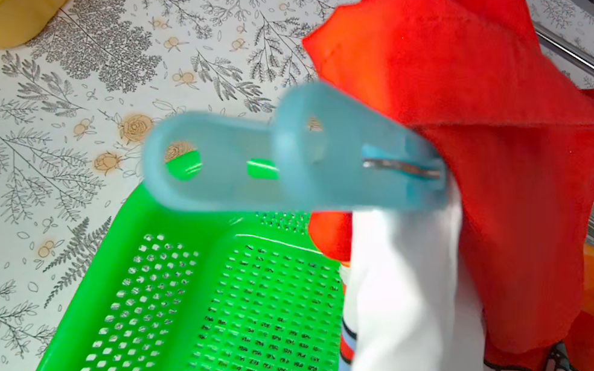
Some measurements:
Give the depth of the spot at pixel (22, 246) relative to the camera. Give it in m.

~0.417 meters

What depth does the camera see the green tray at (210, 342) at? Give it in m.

~0.367 meters

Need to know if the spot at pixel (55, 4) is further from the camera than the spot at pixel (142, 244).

yes

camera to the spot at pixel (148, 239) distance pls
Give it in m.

~0.323 meters

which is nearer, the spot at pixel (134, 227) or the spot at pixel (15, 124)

the spot at pixel (134, 227)

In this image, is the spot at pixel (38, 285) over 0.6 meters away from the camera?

no

